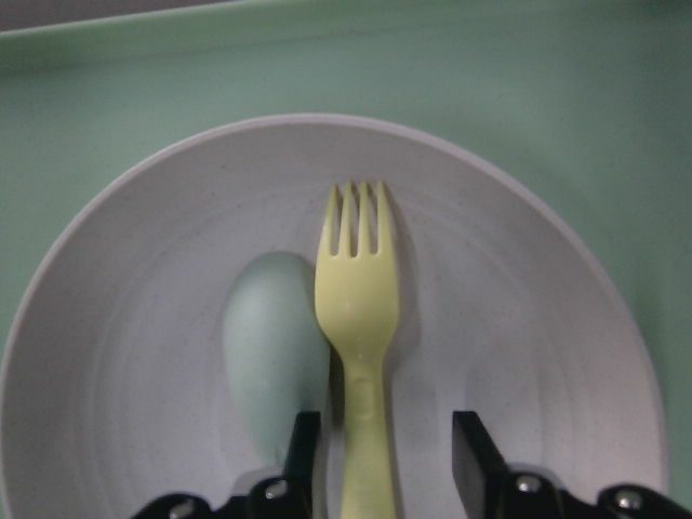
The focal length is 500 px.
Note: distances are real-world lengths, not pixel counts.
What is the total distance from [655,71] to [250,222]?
5.27 inches

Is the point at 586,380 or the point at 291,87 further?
the point at 291,87

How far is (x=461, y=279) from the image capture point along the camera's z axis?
0.511ft

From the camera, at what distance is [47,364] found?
0.16 meters

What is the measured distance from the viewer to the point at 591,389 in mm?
144

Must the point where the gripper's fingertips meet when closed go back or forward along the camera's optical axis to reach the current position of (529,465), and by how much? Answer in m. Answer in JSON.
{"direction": "back", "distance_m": 0.039}

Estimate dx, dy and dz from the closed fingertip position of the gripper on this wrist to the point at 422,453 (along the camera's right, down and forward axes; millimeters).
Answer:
(12, 4, 1)

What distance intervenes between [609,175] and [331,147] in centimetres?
8.7

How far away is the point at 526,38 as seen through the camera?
0.16 meters

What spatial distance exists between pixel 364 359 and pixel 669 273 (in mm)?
98

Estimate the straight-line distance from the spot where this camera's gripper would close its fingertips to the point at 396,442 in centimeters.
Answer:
0.4

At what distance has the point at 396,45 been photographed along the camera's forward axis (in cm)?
16.3

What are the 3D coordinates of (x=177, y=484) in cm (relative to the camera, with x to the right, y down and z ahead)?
(-5.8, 7.7, 17.1)

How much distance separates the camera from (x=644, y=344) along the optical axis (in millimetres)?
156

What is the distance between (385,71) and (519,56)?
0.139ft

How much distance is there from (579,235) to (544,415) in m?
0.06

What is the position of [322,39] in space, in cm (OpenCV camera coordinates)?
(-0.8, -7.3, 16.6)

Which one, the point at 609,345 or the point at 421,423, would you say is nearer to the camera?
the point at 609,345

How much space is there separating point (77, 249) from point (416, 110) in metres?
0.11

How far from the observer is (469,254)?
15.3 cm

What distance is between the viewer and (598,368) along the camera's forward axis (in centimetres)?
14.1

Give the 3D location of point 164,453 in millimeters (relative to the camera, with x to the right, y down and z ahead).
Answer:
(-62, 66, 171)

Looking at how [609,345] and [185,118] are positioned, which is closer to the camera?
[609,345]

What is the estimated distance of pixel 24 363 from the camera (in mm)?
154

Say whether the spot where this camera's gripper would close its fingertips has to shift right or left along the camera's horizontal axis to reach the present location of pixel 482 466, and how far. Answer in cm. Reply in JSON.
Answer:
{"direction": "right", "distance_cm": 2.1}
